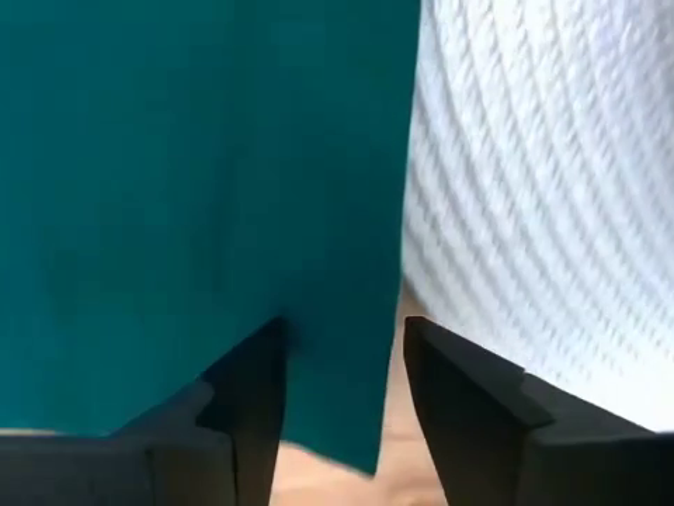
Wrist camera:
Q1. To get the plate at (583, 183) out of the picture by the shortest sideways route, do I slide it left or right?
A1. Right.

Q2. After turning this image 90 degrees to the left, is the cloth at (134, 183) in the top or bottom half?
A2. Bottom.

